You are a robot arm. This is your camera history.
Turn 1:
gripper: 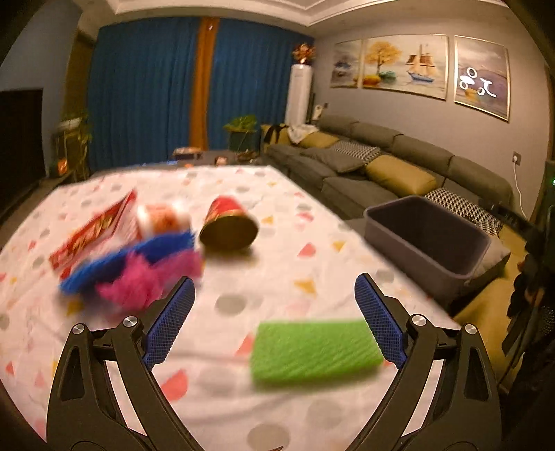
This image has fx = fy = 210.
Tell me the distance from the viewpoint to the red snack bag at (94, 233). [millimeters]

Around 195 mm.

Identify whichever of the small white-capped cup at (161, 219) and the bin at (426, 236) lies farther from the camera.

The bin.

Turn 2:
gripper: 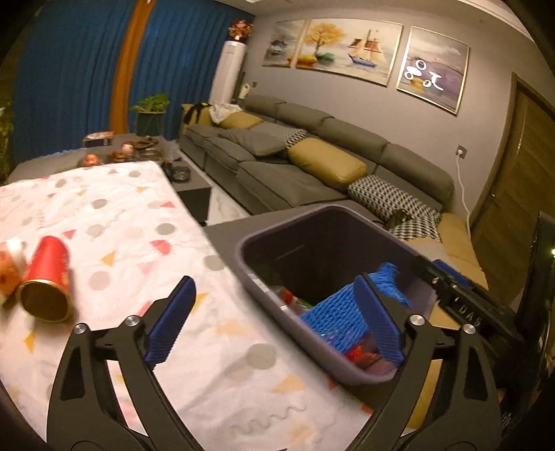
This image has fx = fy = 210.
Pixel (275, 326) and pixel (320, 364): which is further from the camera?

Pixel (275, 326).

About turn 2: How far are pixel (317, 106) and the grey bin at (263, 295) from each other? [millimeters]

Around 2307 mm.

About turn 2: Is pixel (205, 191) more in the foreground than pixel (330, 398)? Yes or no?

No.

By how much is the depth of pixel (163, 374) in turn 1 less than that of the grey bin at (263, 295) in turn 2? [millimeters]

77 mm.

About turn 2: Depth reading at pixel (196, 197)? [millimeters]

Around 951 mm.

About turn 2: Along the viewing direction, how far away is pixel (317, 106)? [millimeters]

Around 2029 mm.

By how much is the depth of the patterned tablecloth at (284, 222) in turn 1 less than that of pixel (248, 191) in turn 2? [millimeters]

1103 mm.

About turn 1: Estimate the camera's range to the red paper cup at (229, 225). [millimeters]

Around 271 mm.

